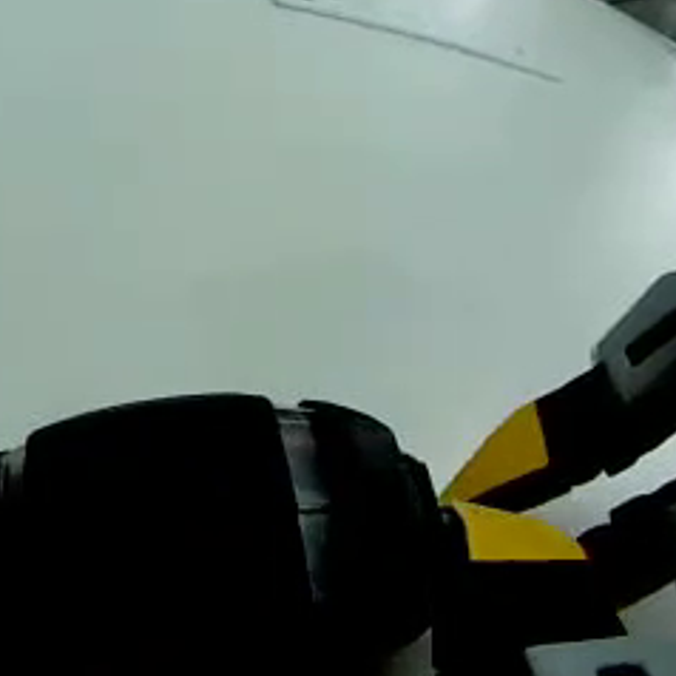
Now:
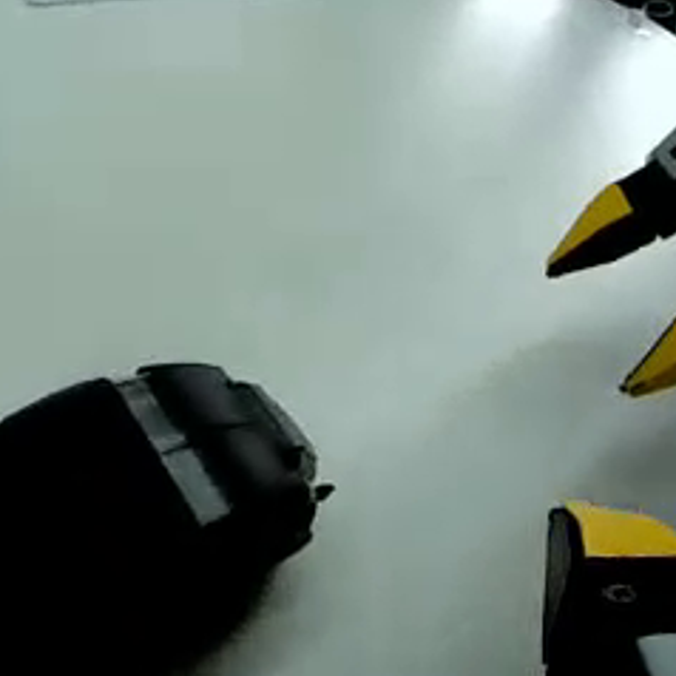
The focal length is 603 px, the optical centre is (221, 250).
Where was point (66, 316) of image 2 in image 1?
[217, 316]
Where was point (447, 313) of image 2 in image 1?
hidden
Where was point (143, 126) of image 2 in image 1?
[354, 152]
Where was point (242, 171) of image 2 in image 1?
[443, 229]
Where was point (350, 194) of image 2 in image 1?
[543, 288]
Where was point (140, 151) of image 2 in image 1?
[345, 176]
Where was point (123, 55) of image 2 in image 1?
[352, 78]
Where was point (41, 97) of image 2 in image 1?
[258, 93]
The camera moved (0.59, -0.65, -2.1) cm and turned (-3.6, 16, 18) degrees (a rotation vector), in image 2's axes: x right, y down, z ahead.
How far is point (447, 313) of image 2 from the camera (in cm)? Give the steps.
Match in image 1: hidden, so can't triangulate
Depth ~ 26.9 cm
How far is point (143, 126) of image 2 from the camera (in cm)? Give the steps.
Match in image 1: (354, 152)
Lens distortion: small
With the camera's turn undone = (354, 152) rotated by (3.6, -16, -18) degrees = (144, 105)
Shift in y = 105 - 126 = -21 px
Pixels from centre = 105 - 250 = -145 px
Depth = (focal length * move down - pixels from centre * move ahead) / shift = (603 * (-0.65) - (-145) * (-2.1)) / (-21) = (-391.95 - 304.5) / (-21) = -696.45 / (-21) = 33.2 cm
